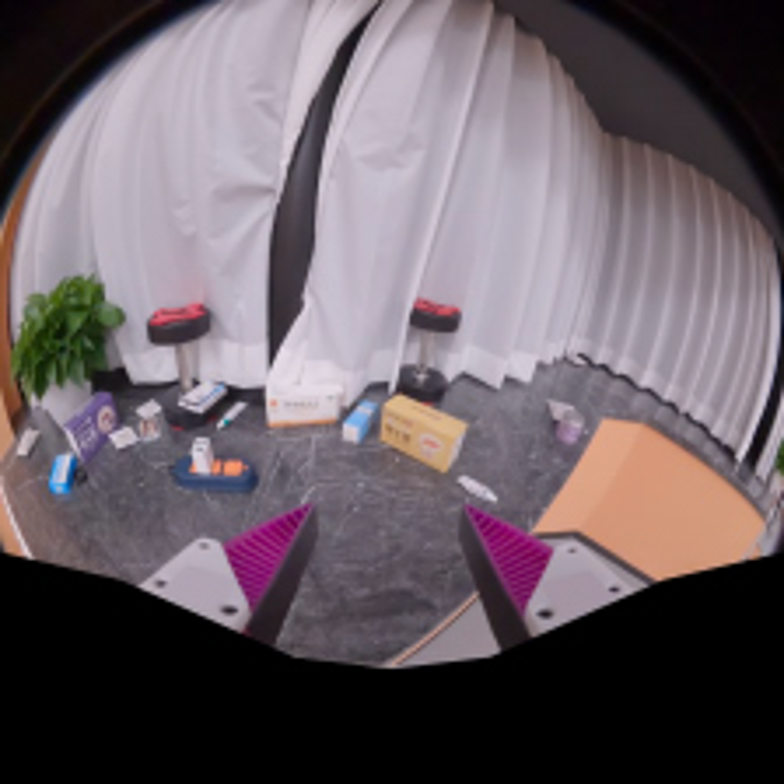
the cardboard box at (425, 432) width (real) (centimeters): 10.6
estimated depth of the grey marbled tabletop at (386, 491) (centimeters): 56.6
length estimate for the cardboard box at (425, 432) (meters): 0.180
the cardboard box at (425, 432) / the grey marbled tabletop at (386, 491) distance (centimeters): 14.5
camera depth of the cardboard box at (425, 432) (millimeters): 622
